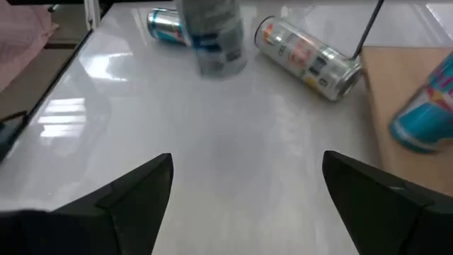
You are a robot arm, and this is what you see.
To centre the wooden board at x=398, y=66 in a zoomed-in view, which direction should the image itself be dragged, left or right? Left
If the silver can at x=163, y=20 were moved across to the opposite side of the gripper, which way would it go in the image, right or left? Right
